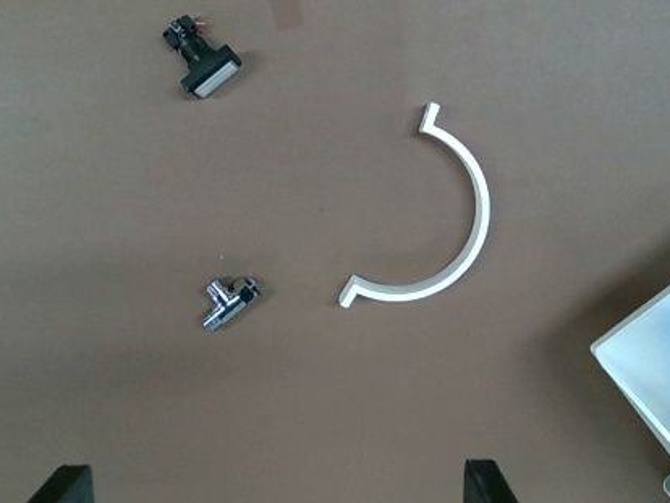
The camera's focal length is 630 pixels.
range to the spot at pixel (63, 25): 53.2 centimeters
the spot at pixel (63, 25) / the spot at pixel (135, 118) distance: 9.9 centimeters
camera range to the spot at pixel (630, 10): 53.8 centimeters
camera-to-spot at pixel (143, 38) distance: 53.5 centimeters
Distance (the spot at pixel (381, 490), the spot at pixel (434, 416)): 9.2 centimeters
Distance (the spot at pixel (41, 105), the spot at pixel (630, 10)): 52.0 centimeters
